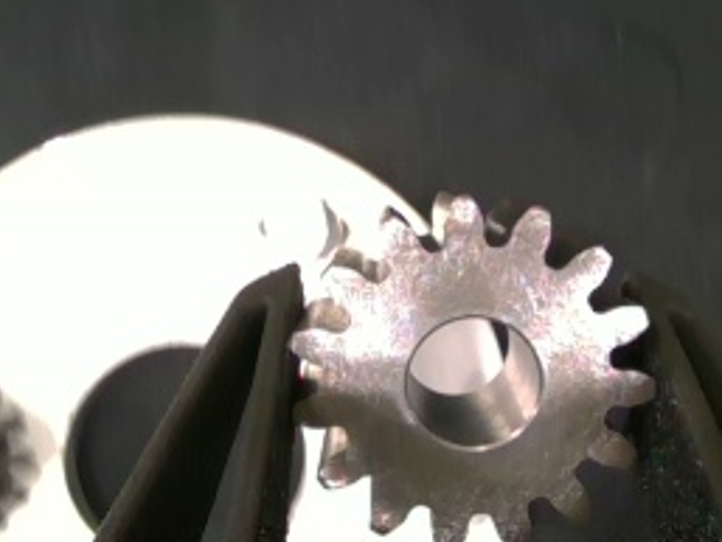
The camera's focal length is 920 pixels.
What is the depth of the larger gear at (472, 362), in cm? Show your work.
True size ~ 3.7 cm
Endpoints: (458, 196), (486, 515)
Size in the image = sqrt((486 - 458)**2 + (515 - 196)**2) = 320 px
Distance = focal length * true size / size in the image = 920 * 3.7 / 320 = 10.6 cm
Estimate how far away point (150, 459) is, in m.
0.09
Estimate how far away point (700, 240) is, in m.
0.19
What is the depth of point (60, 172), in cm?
18.5
